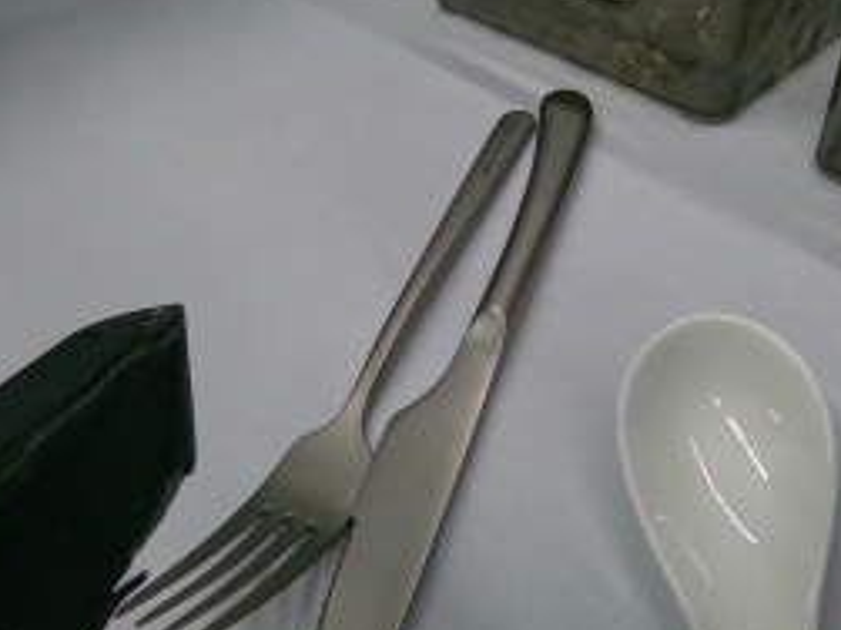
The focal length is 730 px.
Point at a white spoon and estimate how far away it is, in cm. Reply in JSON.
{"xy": [725, 417], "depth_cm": 14.8}
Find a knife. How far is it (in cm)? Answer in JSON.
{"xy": [403, 500], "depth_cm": 15.8}
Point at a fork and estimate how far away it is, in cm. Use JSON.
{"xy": [289, 521], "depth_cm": 15.7}
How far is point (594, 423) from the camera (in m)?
0.166
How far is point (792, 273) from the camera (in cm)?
19.0
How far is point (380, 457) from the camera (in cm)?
16.6
